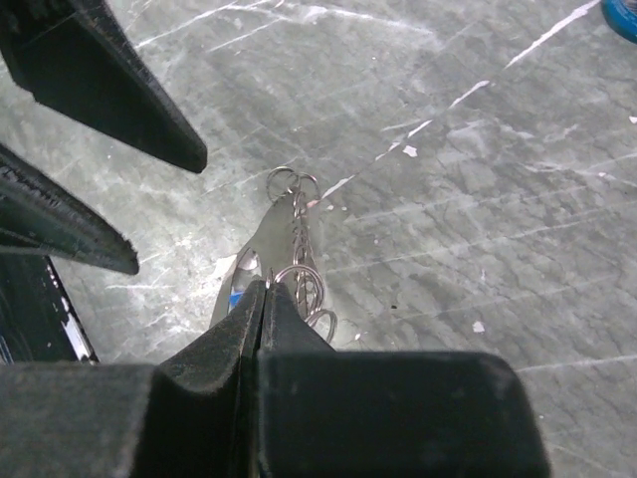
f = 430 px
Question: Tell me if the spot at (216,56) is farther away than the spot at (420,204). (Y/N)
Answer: Y.

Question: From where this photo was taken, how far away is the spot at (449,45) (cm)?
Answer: The spot at (449,45) sits about 27.7 cm away.

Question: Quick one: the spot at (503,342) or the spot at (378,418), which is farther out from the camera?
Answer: The spot at (503,342) is more distant.

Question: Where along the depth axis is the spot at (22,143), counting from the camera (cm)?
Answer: Around 32.9 cm.

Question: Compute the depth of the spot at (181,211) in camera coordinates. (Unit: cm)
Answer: 29.5 cm.

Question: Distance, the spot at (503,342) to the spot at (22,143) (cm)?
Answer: About 37.6 cm, straight-line.

